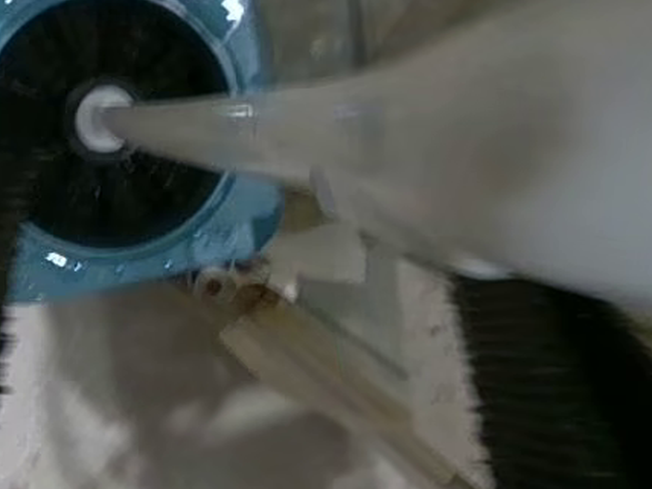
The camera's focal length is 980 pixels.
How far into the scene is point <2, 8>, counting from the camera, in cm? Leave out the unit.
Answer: 27.9
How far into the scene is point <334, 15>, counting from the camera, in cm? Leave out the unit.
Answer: 48.2
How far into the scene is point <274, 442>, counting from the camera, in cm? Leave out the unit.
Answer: 54.3
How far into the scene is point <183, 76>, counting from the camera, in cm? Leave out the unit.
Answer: 30.6
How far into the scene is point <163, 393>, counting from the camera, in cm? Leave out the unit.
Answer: 51.3
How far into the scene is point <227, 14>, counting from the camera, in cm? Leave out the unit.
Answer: 30.6
